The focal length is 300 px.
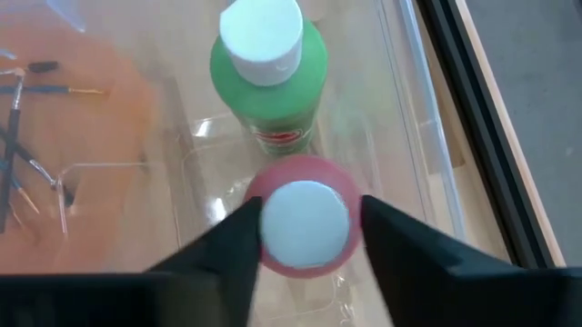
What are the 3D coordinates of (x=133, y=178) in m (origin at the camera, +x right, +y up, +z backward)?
(-0.137, -0.015, -0.258)

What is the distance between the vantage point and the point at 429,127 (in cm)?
25.7

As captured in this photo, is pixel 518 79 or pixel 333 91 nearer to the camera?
pixel 333 91

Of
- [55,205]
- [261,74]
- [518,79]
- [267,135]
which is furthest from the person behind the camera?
[518,79]

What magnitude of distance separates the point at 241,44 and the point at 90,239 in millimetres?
246

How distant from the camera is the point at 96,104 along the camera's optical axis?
0.866 ft

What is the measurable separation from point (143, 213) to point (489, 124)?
1.005ft

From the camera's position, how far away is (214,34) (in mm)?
270

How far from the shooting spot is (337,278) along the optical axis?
246 mm

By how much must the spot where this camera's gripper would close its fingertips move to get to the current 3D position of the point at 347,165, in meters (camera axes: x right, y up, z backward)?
(0.040, 0.015, -0.146)

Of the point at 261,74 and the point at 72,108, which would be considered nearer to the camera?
the point at 261,74

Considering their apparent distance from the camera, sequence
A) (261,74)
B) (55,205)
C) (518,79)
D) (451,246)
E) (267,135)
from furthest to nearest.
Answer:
(518,79), (55,205), (267,135), (261,74), (451,246)

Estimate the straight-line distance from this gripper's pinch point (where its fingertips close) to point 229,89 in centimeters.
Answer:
6.0

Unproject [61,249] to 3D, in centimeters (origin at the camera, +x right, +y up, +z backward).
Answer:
(-19.6, -7.6, -25.2)

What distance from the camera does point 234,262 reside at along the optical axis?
6.6 cm

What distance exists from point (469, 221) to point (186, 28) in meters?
0.302

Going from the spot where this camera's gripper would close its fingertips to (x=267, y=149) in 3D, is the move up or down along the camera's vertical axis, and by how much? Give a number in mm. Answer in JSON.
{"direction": "up", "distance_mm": 27}

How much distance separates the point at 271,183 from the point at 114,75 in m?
0.238

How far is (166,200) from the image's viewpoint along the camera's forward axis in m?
0.256

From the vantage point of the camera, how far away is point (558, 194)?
1.069m

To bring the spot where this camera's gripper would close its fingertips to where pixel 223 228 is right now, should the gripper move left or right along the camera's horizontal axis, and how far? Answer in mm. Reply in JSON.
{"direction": "left", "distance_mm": 28}

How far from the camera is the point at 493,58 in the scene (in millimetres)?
1121

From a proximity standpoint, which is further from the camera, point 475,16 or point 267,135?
point 475,16

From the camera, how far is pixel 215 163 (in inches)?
10.17

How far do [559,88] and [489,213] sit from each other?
1.254 meters

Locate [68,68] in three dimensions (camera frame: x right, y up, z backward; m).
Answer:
(-0.201, 0.085, -0.267)

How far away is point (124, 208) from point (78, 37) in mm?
163
